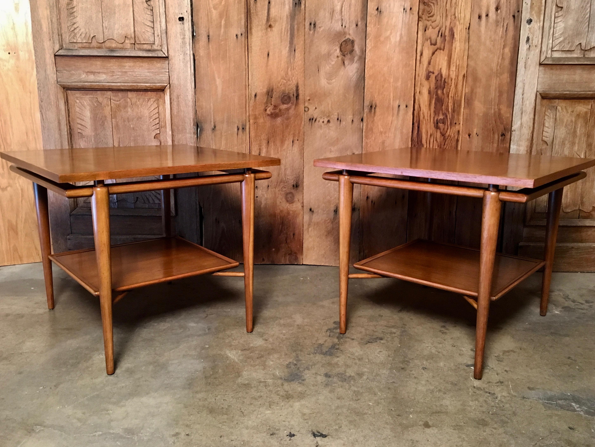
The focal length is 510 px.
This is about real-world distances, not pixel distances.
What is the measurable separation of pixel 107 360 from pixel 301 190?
58.7 inches

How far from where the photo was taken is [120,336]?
2084 mm

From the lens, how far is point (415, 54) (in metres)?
2.72

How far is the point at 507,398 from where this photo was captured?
1661mm

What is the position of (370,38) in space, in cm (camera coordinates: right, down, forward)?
(39, -99, 271)

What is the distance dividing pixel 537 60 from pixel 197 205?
6.62 feet

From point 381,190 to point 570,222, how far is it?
108 centimetres

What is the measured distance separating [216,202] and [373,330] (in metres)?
1.27

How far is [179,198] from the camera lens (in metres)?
2.98

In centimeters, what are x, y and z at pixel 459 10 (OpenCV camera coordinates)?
(85, -112, 265)

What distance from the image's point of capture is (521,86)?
2706mm

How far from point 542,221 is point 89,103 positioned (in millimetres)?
2631

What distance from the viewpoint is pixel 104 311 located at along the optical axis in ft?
5.73

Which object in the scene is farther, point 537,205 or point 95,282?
point 537,205

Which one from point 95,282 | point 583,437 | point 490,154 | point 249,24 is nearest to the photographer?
point 583,437

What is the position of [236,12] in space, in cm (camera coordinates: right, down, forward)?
(-33, -113, 270)

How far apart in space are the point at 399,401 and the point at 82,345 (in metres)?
1.22

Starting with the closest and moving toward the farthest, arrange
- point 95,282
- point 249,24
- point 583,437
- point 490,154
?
point 583,437
point 95,282
point 490,154
point 249,24

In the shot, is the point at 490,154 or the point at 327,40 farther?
the point at 327,40

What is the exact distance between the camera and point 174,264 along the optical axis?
81.4 inches

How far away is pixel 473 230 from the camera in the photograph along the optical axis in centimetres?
289

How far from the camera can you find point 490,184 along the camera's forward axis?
63.7 inches

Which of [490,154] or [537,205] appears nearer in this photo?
[490,154]
